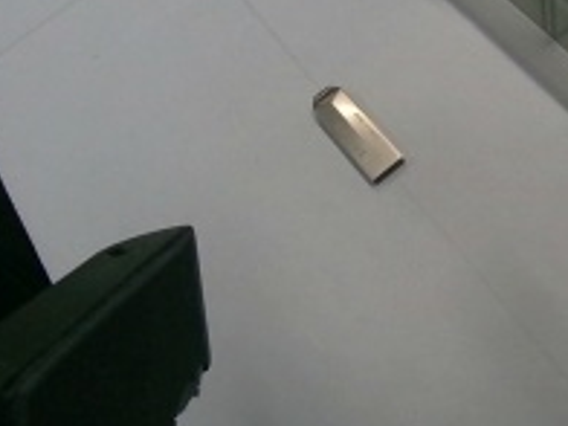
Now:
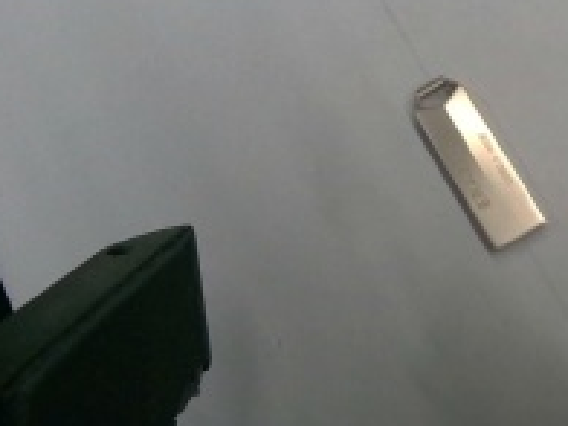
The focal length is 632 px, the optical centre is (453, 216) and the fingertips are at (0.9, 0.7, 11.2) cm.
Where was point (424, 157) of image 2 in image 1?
[324, 138]
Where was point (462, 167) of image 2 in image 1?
[346, 135]
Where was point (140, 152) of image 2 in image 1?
[141, 175]
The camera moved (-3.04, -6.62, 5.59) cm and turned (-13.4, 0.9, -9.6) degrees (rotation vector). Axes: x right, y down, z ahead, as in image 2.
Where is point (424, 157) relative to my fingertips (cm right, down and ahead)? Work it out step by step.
In image 1: (324, 138)
Lens distortion: small
With the camera's turn undone = (324, 138) rotated by (13.4, -0.9, 9.6) degrees = (334, -43)
Parallax in y = -43 - 157 = -200 px
Pixels from centre = -43 - 216 = -259 px
Depth = (focal length · move down - pixels from centre · move ahead) / parallax = (632 · (-6.62) - (-259) · 5.59) / (-200) = (-4183.84 - (-1447.81)) / (-200) = -2736.03 / (-200) = 13.7 cm
Right of the camera = (x - centre x) · depth / focal length = (424 - 453) · 13.7 / 632 = -0.6 cm
Down from the camera = (y - centre y) · depth / focal length = (157 - 216) · 13.7 / 632 = -1.3 cm
Offset = (right, down, depth) - fingertips = (-0.6, -1.3, 13.7) - (0.9, 0.7, 11.2) = (-1.5, -2.0, 2.5) cm
Would the fingertips close on that exact spot? no
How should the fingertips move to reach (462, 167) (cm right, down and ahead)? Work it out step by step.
In image 1: (346, 135)
Lens distortion: small
With the camera's turn undone = (346, 135) rotated by (13.4, -0.9, 9.6) degrees = (358, -42)
Parallax in y = -42 - 167 = -209 px
Pixels from centre = -42 - 216 = -258 px
Depth = (focal length · move down - pixels from centre · move ahead) / parallax = (632 · (-6.62) - (-258) · 5.59) / (-209) = (-4183.84 - (-1442.22)) / (-209) = -2741.62 / (-209) = 13.1 cm
Right of the camera = (x - centre x) · depth / focal length = (462 - 453) · 13.1 / 632 = 0.2 cm
Down from the camera = (y - centre y) · depth / focal length = (167 - 216) · 13.1 / 632 = -1.0 cm
Offset = (right, down, depth) - fingertips = (0.2, -1.0, 13.1) - (0.9, 0.7, 11.2) = (-0.7, -1.7, 1.9) cm
Would the fingertips close on that exact spot? no
